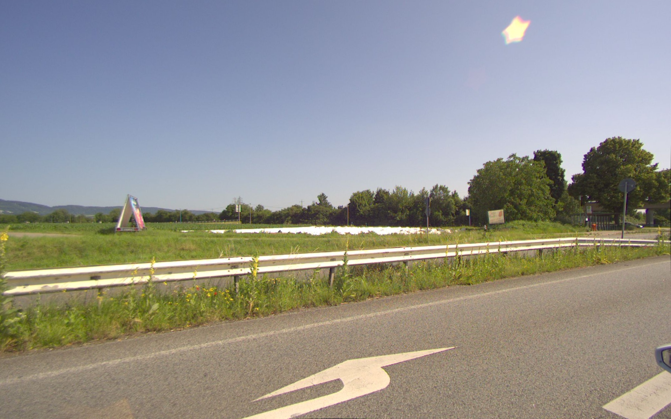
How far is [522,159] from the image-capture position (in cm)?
4950

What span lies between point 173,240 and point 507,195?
42163mm

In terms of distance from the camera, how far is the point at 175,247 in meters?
17.1

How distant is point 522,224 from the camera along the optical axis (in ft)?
134

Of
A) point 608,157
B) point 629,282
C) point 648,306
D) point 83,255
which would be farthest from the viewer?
point 608,157

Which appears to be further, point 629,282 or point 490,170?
point 490,170

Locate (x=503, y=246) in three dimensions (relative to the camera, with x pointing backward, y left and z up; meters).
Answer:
(-10.09, -4.86, -0.98)

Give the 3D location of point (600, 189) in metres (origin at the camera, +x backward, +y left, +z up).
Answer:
(-53.54, -40.84, 3.32)

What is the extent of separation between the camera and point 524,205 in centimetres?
4489

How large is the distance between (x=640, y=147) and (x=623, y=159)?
3875 mm

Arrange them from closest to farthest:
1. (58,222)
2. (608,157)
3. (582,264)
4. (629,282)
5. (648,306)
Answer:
(648,306)
(629,282)
(582,264)
(58,222)
(608,157)

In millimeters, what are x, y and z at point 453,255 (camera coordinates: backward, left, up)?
(-7809, -2616, -957)

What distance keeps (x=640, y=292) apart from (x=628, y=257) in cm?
622

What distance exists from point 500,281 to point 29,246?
18517 mm

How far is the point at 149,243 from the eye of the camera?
56.1 ft

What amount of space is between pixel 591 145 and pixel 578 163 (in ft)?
11.3

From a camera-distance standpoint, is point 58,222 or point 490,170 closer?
point 58,222

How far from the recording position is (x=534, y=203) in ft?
150

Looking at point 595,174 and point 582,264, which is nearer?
point 582,264

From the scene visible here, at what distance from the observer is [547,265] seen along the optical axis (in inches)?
376

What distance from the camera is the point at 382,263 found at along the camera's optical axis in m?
8.11

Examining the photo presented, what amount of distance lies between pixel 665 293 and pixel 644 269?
3.43 metres

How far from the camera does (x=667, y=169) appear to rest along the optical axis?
51471 mm
